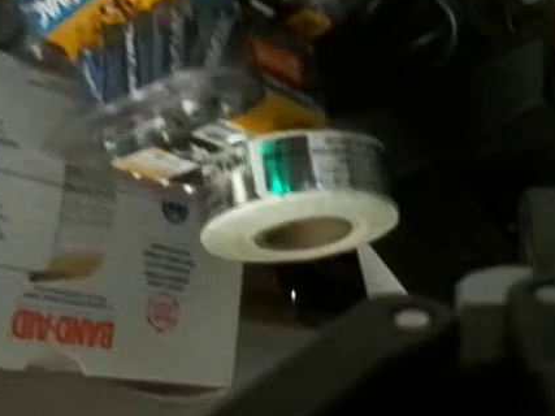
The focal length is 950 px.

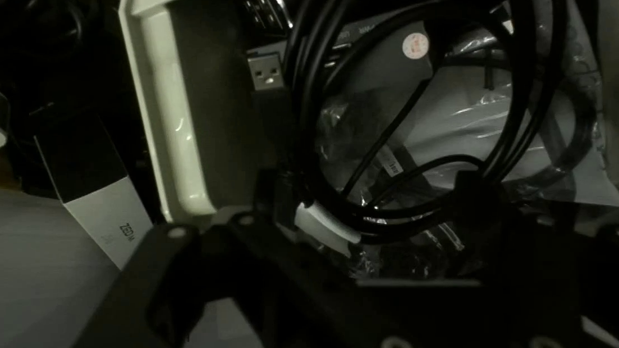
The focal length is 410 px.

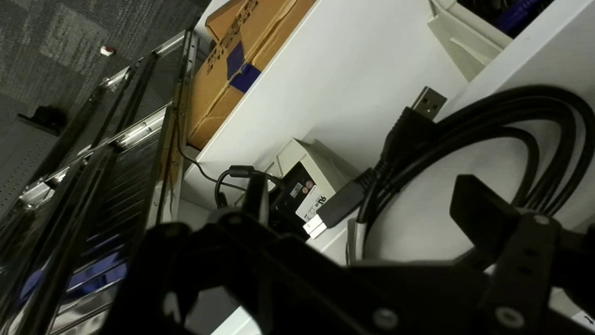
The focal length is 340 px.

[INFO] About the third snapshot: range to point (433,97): 16.0 cm
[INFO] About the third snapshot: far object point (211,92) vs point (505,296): point (211,92)
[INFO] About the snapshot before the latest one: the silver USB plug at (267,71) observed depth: 17.4 cm
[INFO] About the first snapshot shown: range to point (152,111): 27.2 cm
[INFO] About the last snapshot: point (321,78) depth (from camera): 47.9 cm
